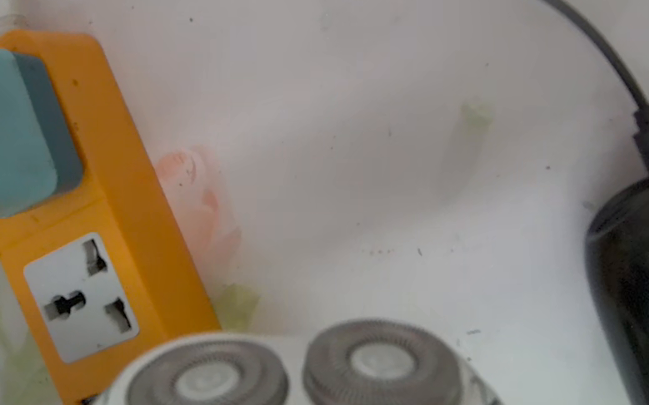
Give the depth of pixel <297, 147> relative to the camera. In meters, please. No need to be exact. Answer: Somewhere near 0.19 meters.
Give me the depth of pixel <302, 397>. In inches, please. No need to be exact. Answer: About 3 inches from the camera.
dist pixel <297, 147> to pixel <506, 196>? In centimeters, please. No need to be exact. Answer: Best guess: 7 centimeters.
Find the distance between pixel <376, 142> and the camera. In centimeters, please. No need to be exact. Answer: Roughly 18 centimeters.
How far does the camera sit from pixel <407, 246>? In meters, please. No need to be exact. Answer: 0.18 meters, roughly.
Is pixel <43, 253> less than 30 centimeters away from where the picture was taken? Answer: yes
